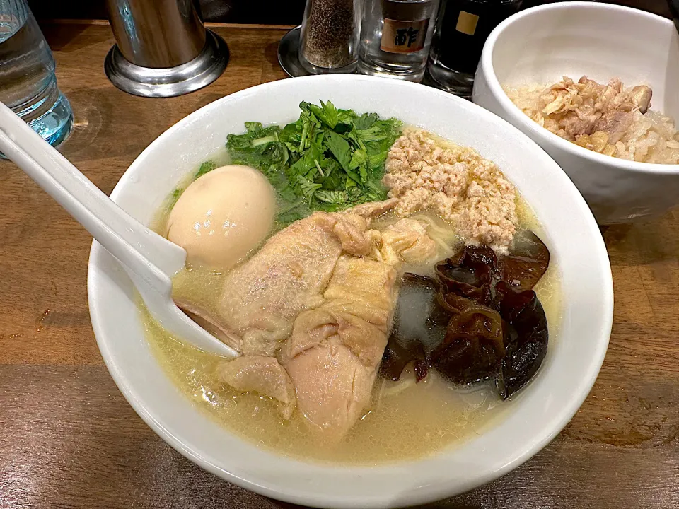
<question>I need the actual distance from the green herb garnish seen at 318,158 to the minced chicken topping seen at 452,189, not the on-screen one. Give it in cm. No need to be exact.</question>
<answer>6</answer>
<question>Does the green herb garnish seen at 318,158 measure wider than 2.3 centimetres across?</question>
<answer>yes</answer>
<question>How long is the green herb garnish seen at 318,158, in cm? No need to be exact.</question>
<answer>8</answer>
